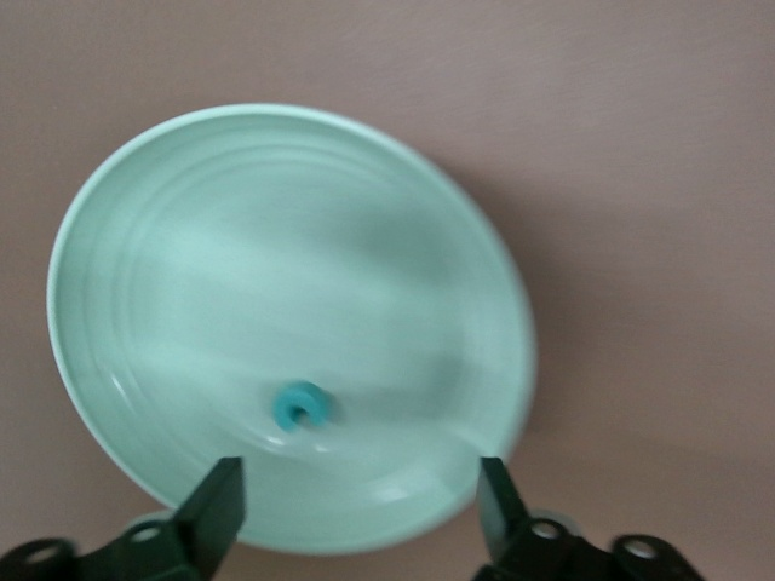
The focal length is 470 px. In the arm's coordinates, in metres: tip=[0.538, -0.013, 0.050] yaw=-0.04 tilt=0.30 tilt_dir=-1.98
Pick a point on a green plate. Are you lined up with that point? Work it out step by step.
Green plate: pixel (182, 241)
Going straight down, the gripper lands at: (380, 393)
Error right in the picture ≈ -0.083 m
Error up in the picture ≈ 0.070 m
Picture right, in the arm's axes = (cos(yaw), sin(yaw)) = (cos(-0.04), sin(-0.04)) = (0.999, -0.040)
Picture up, in the arm's axes = (-sin(yaw), cos(yaw)) = (0.040, 0.999)
Move = error right × picture right + error up × picture up = -0.083 × (0.999, -0.040) + 0.070 × (0.040, 0.999) = (-0.080, 0.073) m
New position = tip + move = (0.538, -0.013) + (-0.080, 0.073) = (0.458, 0.060) m
Length of the move = √((-0.080)² + 0.073²) = 0.108 m
Lined up (within 0.02 m)? 0.108 ≥ 0.02, so no
